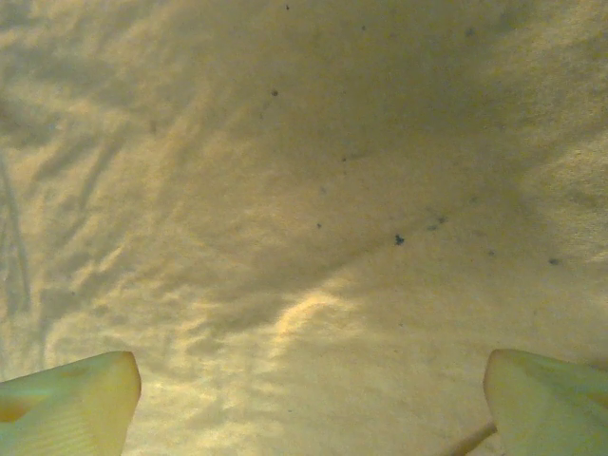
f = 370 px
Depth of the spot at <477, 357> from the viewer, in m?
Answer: It's about 0.148 metres away.
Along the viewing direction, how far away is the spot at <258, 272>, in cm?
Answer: That's 18.6 centimetres.
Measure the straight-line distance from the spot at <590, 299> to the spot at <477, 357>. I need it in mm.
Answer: My estimate is 45 millimetres.
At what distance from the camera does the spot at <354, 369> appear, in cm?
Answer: Roughly 17.2 centimetres.
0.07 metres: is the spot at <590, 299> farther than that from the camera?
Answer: Yep
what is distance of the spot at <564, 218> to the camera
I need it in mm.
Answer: The spot at <564, 218> sits about 129 millimetres away.
